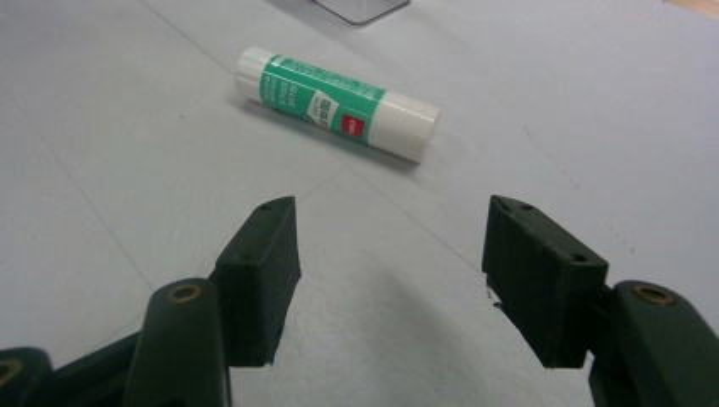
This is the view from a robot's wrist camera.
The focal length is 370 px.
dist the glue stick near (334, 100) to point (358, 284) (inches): 3.1
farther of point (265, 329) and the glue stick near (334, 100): glue stick near (334, 100)
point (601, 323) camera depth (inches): 2.6
